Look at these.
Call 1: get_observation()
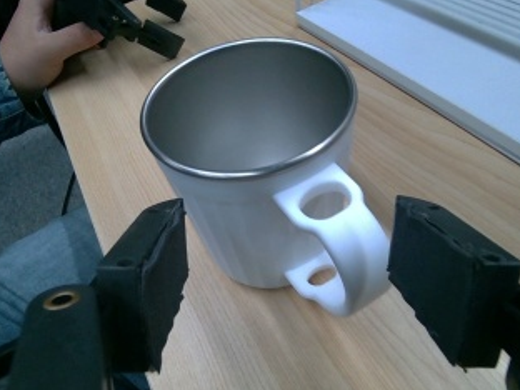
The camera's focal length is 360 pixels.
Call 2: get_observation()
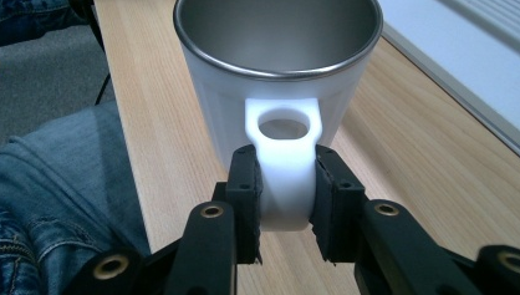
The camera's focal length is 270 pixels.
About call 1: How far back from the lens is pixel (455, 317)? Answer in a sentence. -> The camera is 7.3 centimetres from pixel (455, 317).
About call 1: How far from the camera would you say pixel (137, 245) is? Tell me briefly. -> 7.4 centimetres, roughly.
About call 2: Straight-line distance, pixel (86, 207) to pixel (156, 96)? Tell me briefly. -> Best guess: 13.7 centimetres.
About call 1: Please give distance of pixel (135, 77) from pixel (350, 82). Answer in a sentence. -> It comes to 26.5 centimetres.
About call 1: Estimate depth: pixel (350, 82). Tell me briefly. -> Estimated at 14.9 centimetres.
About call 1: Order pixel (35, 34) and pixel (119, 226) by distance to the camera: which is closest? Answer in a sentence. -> Pixel (119, 226) is the nearer one.
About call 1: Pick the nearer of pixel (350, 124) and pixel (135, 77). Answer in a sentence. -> Pixel (350, 124) sits closer.
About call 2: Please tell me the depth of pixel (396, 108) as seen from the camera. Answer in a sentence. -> I'd say 21.4 centimetres.
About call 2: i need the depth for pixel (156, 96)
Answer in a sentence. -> The depth is 22.2 centimetres.
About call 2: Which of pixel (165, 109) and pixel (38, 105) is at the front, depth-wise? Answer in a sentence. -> Pixel (165, 109) sits closer.
